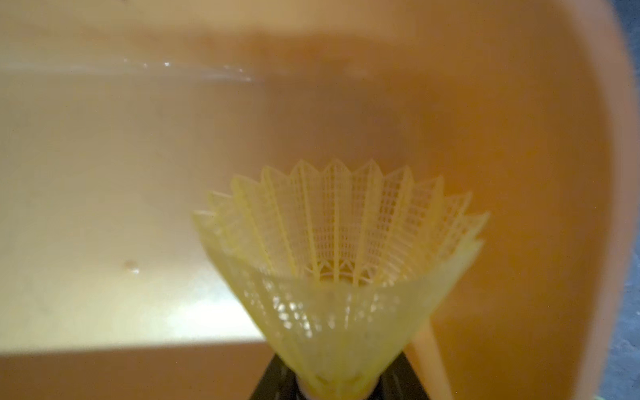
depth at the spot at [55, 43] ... 8 cm
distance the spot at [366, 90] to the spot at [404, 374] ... 8 cm
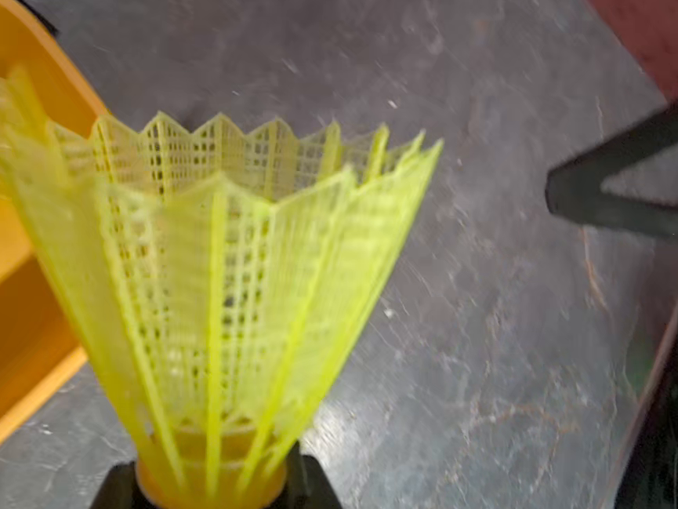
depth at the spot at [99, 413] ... 25 cm
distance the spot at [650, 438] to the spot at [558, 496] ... 9 cm
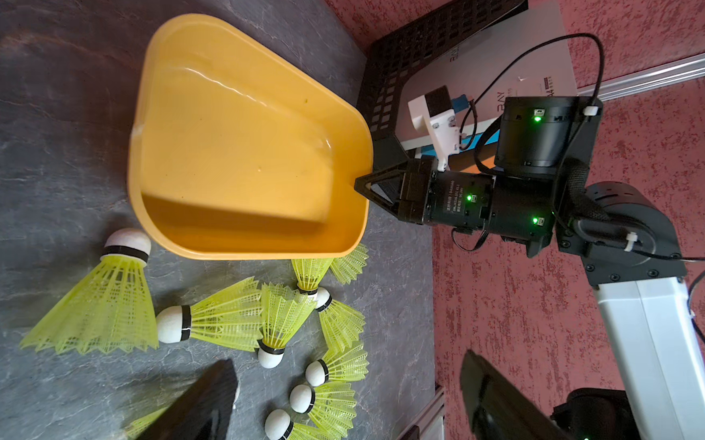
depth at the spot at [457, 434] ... 76 cm
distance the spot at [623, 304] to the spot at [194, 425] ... 31 cm
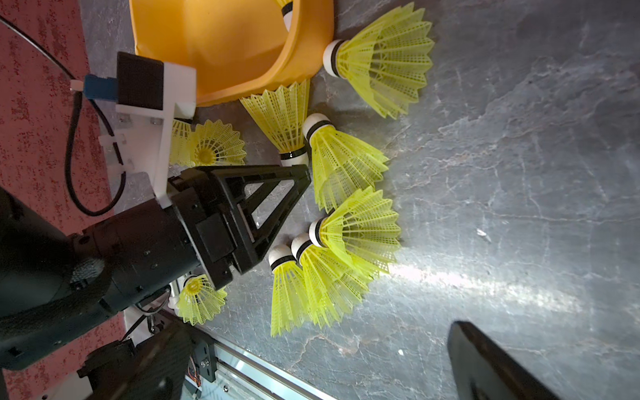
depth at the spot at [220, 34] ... 31 cm
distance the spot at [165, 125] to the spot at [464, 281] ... 23 cm
